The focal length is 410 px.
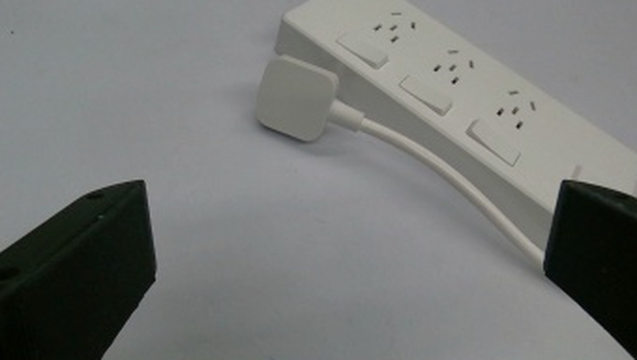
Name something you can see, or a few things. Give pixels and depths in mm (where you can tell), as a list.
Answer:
- cord [448, 179]
- white power strip [448, 98]: 224 mm

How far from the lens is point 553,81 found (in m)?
0.309

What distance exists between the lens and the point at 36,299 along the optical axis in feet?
0.190

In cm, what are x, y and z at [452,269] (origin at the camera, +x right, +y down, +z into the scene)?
(6.5, 4.3, 19.6)

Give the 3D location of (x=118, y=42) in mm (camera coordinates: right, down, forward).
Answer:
(-112, -77, 230)

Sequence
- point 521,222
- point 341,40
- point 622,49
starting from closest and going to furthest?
point 521,222
point 341,40
point 622,49

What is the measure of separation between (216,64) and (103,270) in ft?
0.610

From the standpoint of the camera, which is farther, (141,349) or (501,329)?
(501,329)

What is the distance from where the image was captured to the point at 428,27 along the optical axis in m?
0.264

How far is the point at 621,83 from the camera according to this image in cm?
33.0

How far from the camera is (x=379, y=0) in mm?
269

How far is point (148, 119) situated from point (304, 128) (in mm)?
78

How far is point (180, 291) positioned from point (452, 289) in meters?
0.122

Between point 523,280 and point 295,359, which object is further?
point 523,280

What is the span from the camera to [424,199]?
21.6cm

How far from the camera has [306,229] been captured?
0.190 m

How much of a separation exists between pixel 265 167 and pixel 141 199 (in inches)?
4.72

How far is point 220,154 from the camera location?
20.3 cm
